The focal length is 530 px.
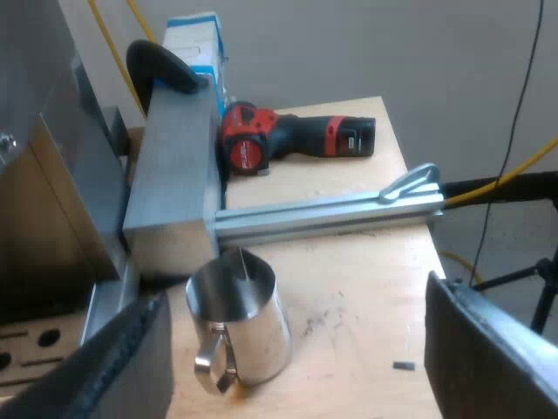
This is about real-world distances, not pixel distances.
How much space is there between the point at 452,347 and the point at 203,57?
70.4 cm

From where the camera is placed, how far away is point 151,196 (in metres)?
0.53

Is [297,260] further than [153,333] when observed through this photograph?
Yes

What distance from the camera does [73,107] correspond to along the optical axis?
1.514 feet

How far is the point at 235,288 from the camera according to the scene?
1.532 feet

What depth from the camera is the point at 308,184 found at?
24.96 inches

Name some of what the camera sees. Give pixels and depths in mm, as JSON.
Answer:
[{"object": "bench", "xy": [366, 288], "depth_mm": 524}, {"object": "steel jug", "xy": [237, 323], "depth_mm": 400}]

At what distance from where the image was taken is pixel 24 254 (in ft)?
1.52

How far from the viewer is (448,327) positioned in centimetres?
10.3

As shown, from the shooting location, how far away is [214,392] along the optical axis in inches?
16.20

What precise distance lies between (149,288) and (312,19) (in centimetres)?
83.7

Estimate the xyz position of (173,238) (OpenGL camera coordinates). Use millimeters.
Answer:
(-109, -19, -509)

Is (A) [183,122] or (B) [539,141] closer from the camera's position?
(A) [183,122]

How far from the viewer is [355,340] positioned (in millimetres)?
481

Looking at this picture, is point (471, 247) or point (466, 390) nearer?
point (466, 390)

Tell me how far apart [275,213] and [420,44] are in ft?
2.72

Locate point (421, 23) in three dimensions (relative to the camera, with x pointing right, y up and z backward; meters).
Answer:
(0.300, 0.437, -1.196)

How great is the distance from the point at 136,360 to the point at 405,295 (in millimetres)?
447
